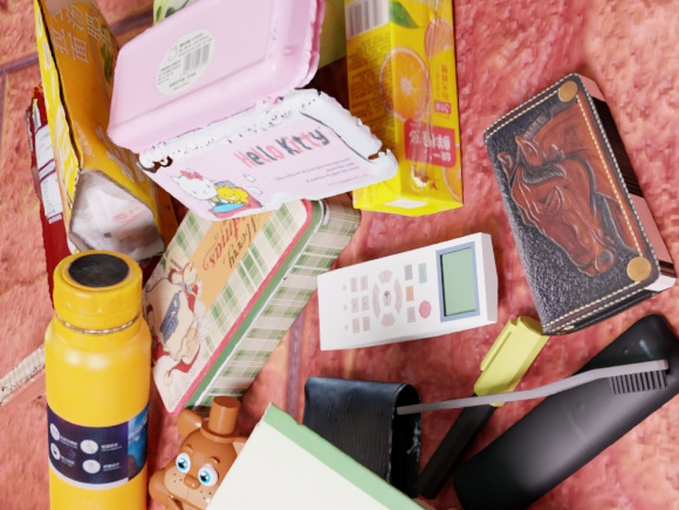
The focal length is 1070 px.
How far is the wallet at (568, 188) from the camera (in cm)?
56.2
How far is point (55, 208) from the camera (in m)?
0.90
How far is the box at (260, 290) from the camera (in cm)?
76.4
